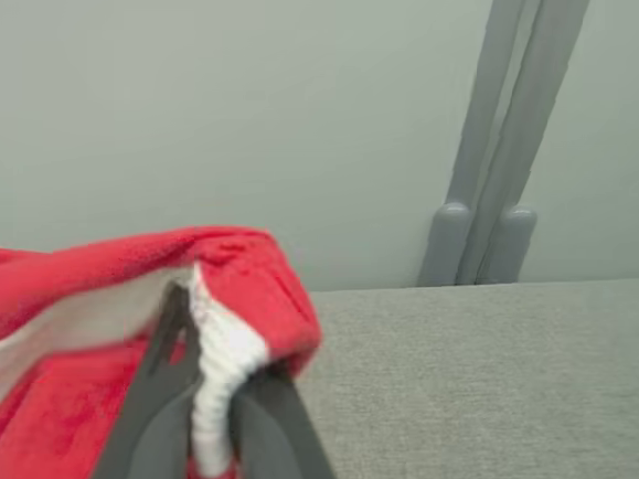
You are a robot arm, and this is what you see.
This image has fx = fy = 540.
From where the picture was taken, the surface at [46, 115] is about 0.51 metres away.
The camera's distance to the surface at [150, 19] comes out to 0.48 metres.
Of the surface at [419, 12] and the surface at [427, 235], the one with the larger depth is the surface at [427, 235].
